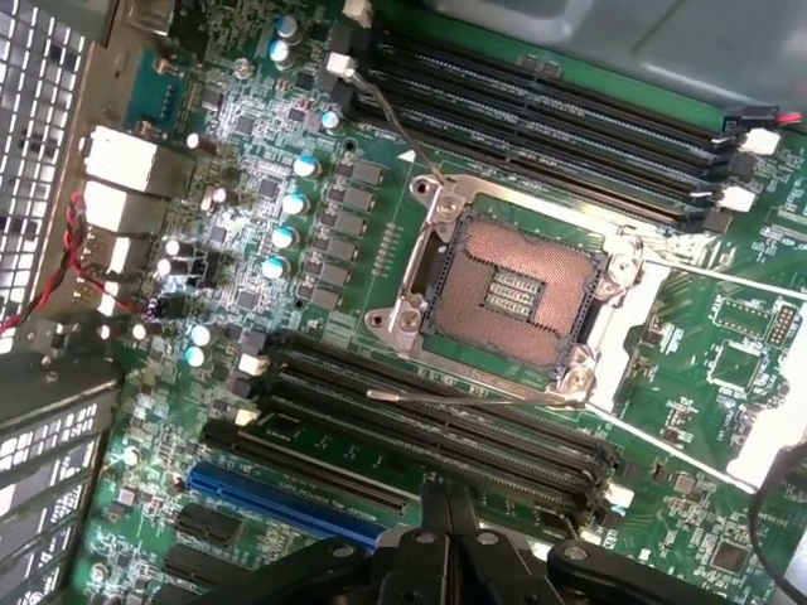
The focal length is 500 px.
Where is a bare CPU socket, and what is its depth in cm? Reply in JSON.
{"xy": [511, 288], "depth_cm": 19.7}
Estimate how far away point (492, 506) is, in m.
0.190
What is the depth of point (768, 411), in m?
0.149
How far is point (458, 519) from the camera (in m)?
0.121
